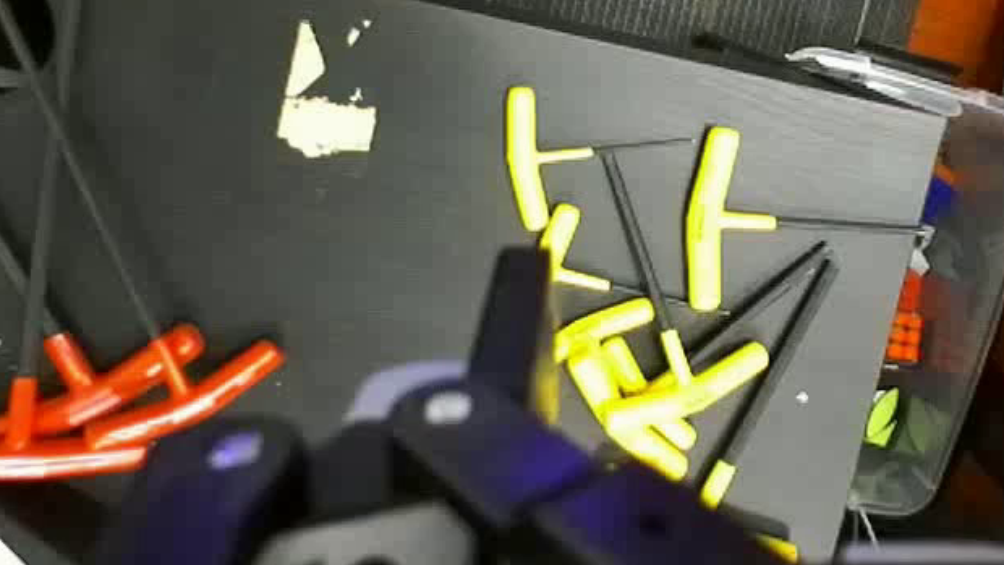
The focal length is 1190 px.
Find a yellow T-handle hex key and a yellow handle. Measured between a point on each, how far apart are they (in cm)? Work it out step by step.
Yellow T-handle hex key: at (708, 219), depth ≈ 67.5 cm
Yellow handle: at (679, 400), depth ≈ 66.5 cm
Gap in the image plane ≈ 10.2 cm
Depth gap = 67.5 − 66.5 = 1.0 cm
Straight-line distance = √(gap in the image plane² + depth gap²) = √(10.2² + 1.0²) = 10.2 cm
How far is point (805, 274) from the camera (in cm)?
69.8
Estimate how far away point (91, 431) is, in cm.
64.1
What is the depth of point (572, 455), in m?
0.106
